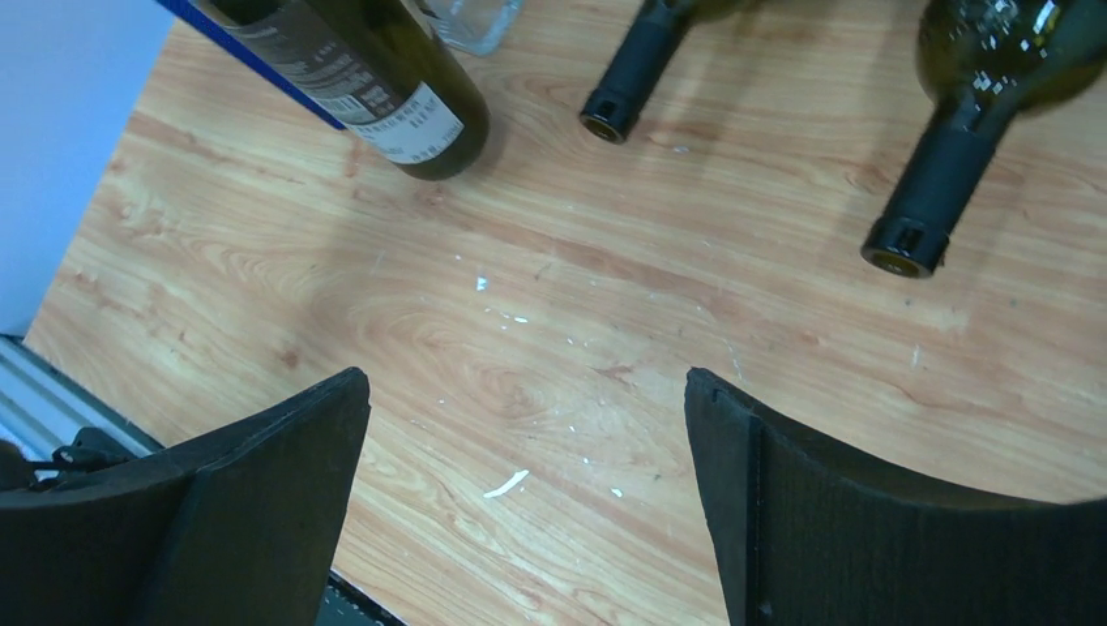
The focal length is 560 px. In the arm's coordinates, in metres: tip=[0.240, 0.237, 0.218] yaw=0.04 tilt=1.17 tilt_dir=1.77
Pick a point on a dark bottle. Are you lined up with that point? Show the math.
Dark bottle: at (658, 33)
Spot straight below the gripper: (660, 431)
Gap right in the picture ≈ 0.028 m
Gap up in the picture ≈ 0.190 m
Picture right, in the arm's axes = (cos(yaw), sin(yaw)) = (cos(0.04), sin(0.04)) = (0.999, 0.040)
Picture up, in the arm's axes = (-sin(yaw), cos(yaw)) = (-0.040, 0.999)
Move = gap right * picture right + gap up * picture up = 0.028 * (0.999, 0.040) + 0.190 * (-0.040, 0.999) = (0.020, 0.191) m
Goal = tip + move = (0.240, 0.237) + (0.020, 0.191) = (0.260, 0.428) m
Length of the move = sqrt(0.020^2 + 0.191^2) = 0.192 m
Lined up (within 0.02 m)? 0.192 >= 0.02, so no
